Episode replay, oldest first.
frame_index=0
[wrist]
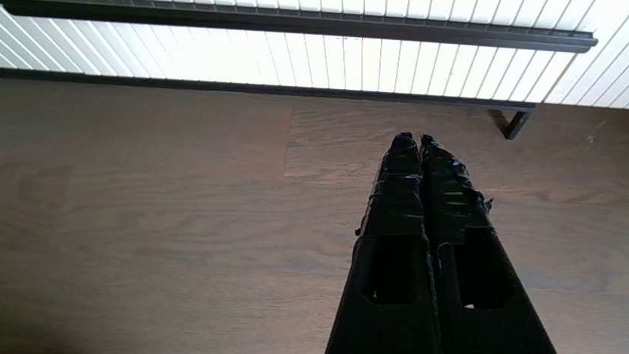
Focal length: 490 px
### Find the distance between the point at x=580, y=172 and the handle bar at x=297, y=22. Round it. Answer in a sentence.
The real-world distance between the point at x=580, y=172 and the handle bar at x=297, y=22 is approximately 48 cm.

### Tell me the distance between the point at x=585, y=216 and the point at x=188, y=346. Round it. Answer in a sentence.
The distance from the point at x=585, y=216 to the point at x=188, y=346 is 58 cm.

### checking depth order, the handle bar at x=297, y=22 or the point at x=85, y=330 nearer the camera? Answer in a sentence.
Of the handle bar at x=297, y=22 and the point at x=85, y=330, nearest the camera position is the handle bar at x=297, y=22.

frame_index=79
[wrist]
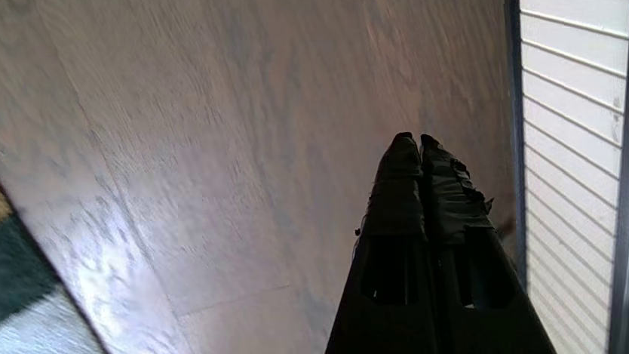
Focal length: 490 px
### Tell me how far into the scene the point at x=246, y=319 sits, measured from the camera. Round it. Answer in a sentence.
The camera is separated from the point at x=246, y=319 by 57 cm.

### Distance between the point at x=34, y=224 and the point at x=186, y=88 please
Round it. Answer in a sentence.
The distance of the point at x=34, y=224 from the point at x=186, y=88 is about 19 cm.

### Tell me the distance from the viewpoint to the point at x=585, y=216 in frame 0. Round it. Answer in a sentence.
The point at x=585, y=216 in frame 0 lies at roughly 66 cm from the camera.

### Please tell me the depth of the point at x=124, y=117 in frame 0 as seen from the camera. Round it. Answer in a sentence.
The camera sees the point at x=124, y=117 in frame 0 at a depth of 79 cm.

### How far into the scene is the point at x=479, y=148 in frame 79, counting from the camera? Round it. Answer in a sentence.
The distance between the camera and the point at x=479, y=148 in frame 79 comes out to 51 cm.

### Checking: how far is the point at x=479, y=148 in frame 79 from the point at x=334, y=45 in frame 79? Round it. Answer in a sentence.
The 3D distance between the point at x=479, y=148 in frame 79 and the point at x=334, y=45 in frame 79 comes to 19 cm.

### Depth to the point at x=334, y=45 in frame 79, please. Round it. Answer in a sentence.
The camera is separated from the point at x=334, y=45 in frame 79 by 45 cm.

